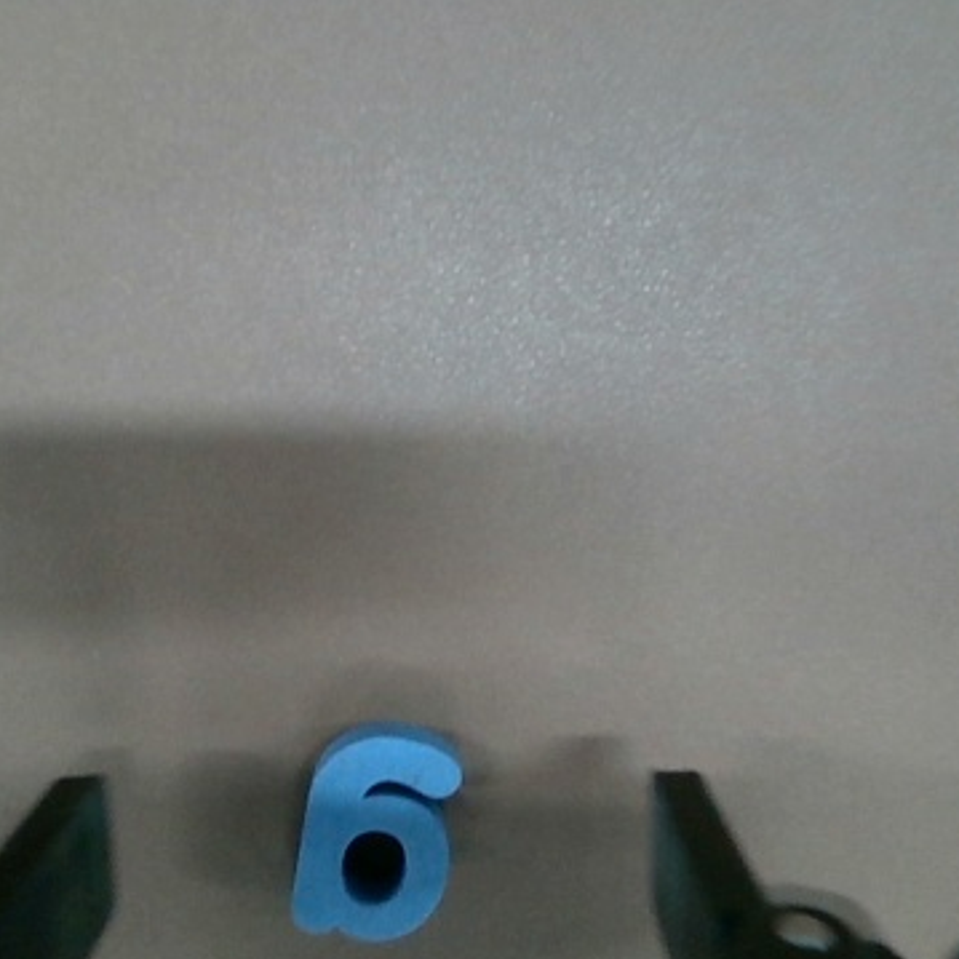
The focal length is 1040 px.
In real life, the blue letter at <375, 837> is about 0.03 m long.
The width of the blue letter at <375, 837> is 0.02 m.
